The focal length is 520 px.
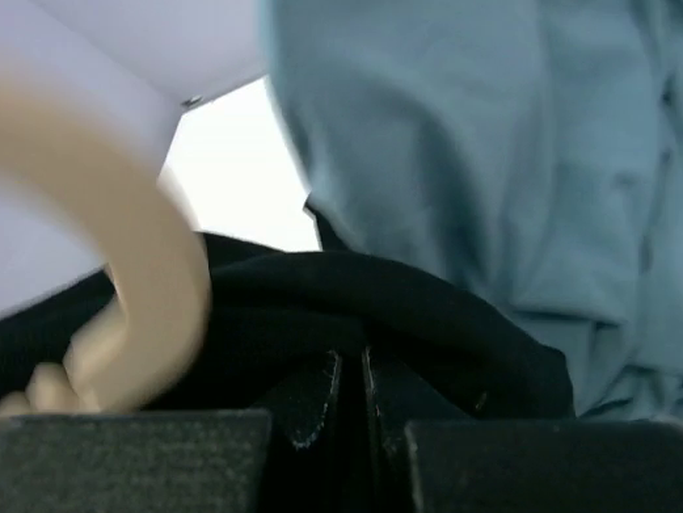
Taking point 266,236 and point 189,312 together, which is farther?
point 266,236

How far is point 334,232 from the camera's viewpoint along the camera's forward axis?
0.18 m

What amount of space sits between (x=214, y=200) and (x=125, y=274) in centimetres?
62.1

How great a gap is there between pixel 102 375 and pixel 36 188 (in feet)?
0.16

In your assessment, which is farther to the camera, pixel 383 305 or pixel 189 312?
pixel 383 305

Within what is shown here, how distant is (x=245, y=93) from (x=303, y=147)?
63.6cm

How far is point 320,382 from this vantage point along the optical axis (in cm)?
10.1

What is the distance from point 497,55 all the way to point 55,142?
8.45 inches

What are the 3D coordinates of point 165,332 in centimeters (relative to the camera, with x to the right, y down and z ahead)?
(-3.5, 1.5, 10.4)

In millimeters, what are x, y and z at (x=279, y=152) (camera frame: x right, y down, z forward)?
(-75, -127, 634)

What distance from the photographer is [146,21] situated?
0.75 meters

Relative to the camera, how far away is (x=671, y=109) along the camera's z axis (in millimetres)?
317

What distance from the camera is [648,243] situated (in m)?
0.27

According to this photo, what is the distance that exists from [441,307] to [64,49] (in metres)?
0.86

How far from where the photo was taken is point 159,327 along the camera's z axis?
0.335 feet

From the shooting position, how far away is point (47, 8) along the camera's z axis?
76.9cm

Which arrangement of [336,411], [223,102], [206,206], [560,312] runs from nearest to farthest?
[336,411] → [560,312] → [206,206] → [223,102]

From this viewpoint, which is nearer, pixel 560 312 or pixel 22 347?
pixel 22 347

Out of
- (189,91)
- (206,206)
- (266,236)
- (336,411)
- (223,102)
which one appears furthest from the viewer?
(189,91)

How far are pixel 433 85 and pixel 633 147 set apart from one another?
0.17m

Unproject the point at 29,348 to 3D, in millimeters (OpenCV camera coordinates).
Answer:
(-75, 22, 126)

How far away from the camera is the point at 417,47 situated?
0.20 m

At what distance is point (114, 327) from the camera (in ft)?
0.35
